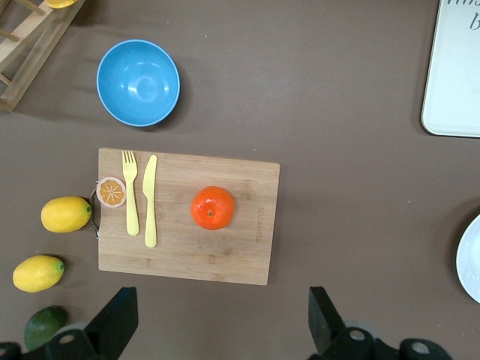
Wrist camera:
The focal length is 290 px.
distance gripper fingertips→the orange at <212, 208>?
A) 31.4 centimetres B) 44.9 centimetres

A) 31.4 centimetres

